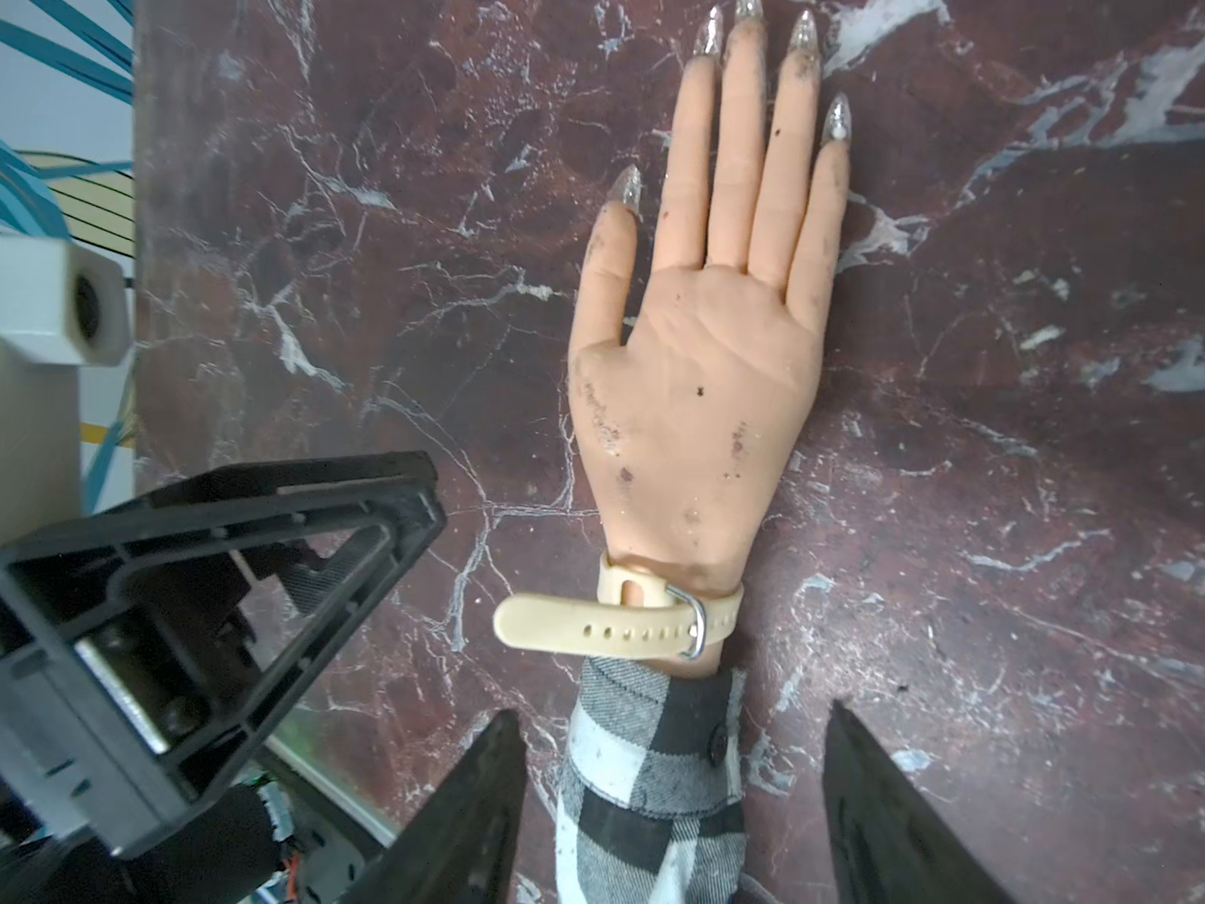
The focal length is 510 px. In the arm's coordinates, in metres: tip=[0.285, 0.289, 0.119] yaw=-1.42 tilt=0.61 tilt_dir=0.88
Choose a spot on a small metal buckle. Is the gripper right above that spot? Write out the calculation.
Small metal buckle: pixel (699, 642)
Spot straight below the gripper: (793, 582)
Offset right in the picture ≈ -0.019 m
Offset up in the picture ≈ -0.008 m
Picture right, in the arm's axes = (cos(yaw), sin(yaw)) = (cos(-1.42), sin(-1.42)) = (0.150, -0.989)
Picture up, in the arm's axes = (-sin(yaw), cos(yaw)) = (0.989, 0.150)
Move = offset right × picture right + offset up × picture up = -0.019 × (0.150, -0.989) + (-0.008) × (0.989, 0.150) = (-0.011, 0.018) m
New position = tip + move = (0.285, 0.289) + (-0.011, 0.018) = (0.274, 0.307) m
Distance to move = √((-0.011)² + 0.018²) = 0.021 m
Lined up (within 0.02 m)? 0.021 ≥ 0.02, so no
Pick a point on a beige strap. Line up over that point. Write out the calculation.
Beige strap: pixel (538, 623)
Spot straight below the gripper: (793, 582)
Offset right in the picture ≈ -0.050 m
Offset up in the picture ≈ 0.005 m (measured in the arm's xy plane; from this camera angle, the point appears below the landing spot)
Picture right, in the arm's axes = (cos(yaw), sin(yaw)) = (cos(-1.42), sin(-1.42)) = (0.150, -0.989)
Picture up, in the arm's axes = (-sin(yaw), cos(yaw)) = (0.989, 0.150)
Move = offset right × picture right + offset up × picture up = -0.050 × (0.150, -0.989) + 0.005 × (0.989, 0.150) = (-0.003, 0.050) m
New position = tip + move = (0.285, 0.289) + (-0.003, 0.050) = (0.282, 0.339) m
Distance to move = √((-0.003)² + 0.050²) = 0.050 m
Lined up to begin with (within 0.02 m)? 0.050 ≥ 0.02, so no
